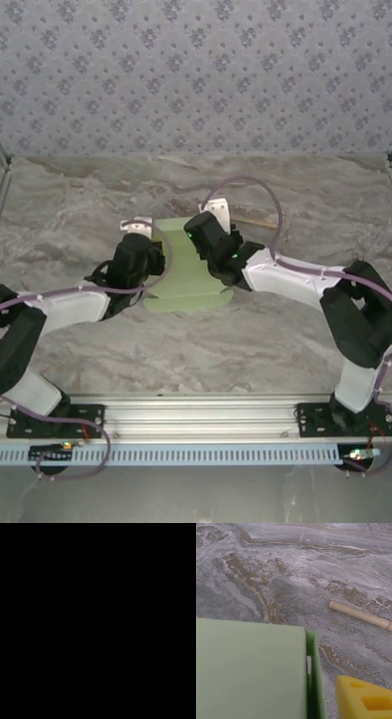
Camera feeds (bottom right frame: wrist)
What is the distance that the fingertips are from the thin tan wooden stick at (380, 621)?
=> 18.1 cm.
